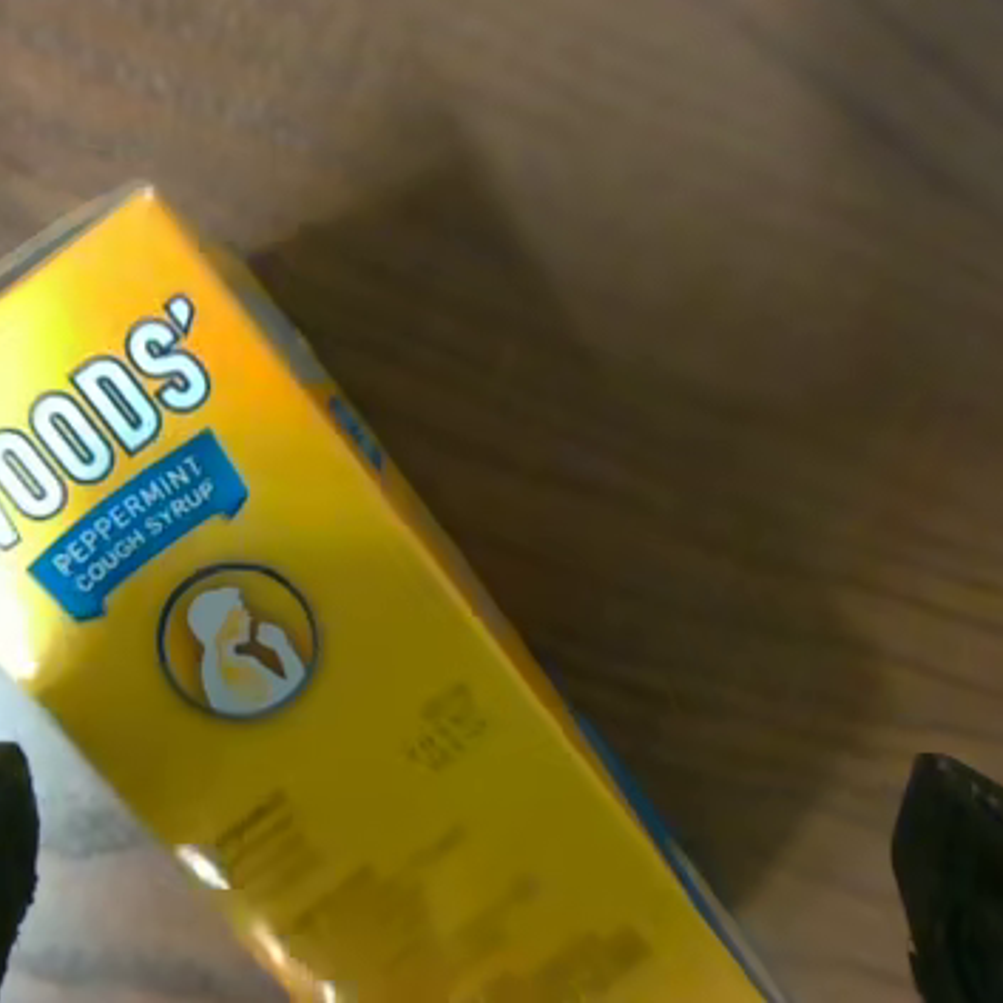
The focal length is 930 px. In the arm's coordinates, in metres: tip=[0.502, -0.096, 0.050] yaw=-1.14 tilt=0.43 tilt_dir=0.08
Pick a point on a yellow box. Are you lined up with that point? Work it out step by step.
Yellow box: at (274, 663)
Going straight down, the gripper lands at: (461, 825)
Error right in the image ~ -0.019 m
Error up in the image ~ 0.018 m
Image right, in the arm's axes = (cos(yaw), sin(yaw)) = (cos(-1.14), sin(-1.14)) = (0.418, -0.909)
Image up, in the arm's axes = (-sin(yaw), cos(yaw)) = (0.909, 0.418)
Move = error right * image right + error up * image up = -0.019 * (0.418, -0.909) + 0.018 * (0.909, 0.418) = (0.008, 0.025) m
New position = tip + move = (0.502, -0.096) + (0.008, 0.025) = (0.510, -0.071) m
Length of the move = sqrt(0.008**2 + 0.025**2) = 0.026 m
Lined up (within 0.02 m)? 0.026 >= 0.02, so no
